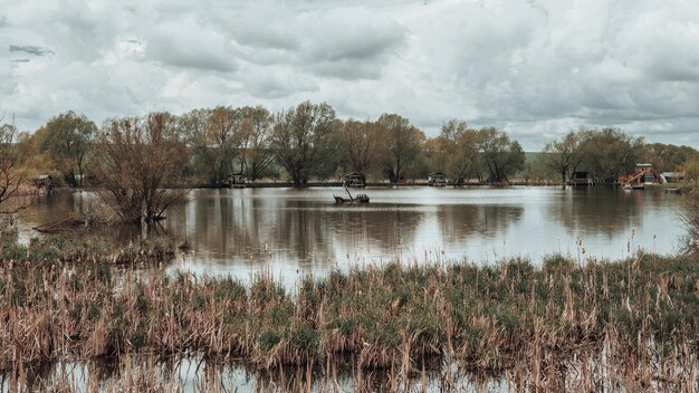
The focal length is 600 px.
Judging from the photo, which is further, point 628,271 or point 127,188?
point 127,188

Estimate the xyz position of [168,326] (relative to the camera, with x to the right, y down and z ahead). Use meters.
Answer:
(-3.75, 2.69, 12.34)

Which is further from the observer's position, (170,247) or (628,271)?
(170,247)

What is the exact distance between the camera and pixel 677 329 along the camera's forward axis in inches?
477

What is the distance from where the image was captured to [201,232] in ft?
119

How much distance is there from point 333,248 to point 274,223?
13.6 meters

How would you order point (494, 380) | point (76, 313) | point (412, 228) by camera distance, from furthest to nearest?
point (412, 228), point (76, 313), point (494, 380)

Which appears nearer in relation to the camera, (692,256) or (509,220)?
(692,256)

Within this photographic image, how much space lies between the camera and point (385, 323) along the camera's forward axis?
12.3 m

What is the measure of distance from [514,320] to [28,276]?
12831mm

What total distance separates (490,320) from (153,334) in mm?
6950

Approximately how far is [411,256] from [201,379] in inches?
611

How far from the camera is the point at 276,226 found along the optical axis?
132 feet

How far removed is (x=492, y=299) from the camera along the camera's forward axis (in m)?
15.4

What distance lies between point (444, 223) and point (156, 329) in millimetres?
30781

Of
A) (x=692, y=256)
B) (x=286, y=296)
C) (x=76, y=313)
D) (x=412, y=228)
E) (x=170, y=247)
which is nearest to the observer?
(x=76, y=313)

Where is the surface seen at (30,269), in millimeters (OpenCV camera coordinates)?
(-9045, 2075, 16953)

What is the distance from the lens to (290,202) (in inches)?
2667

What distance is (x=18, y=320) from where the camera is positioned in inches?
452

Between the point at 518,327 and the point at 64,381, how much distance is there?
8383 mm

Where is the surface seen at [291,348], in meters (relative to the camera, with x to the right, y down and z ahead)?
(-1.10, 2.91, 11.42)

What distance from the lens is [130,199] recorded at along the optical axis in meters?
41.3

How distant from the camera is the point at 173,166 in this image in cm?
4219
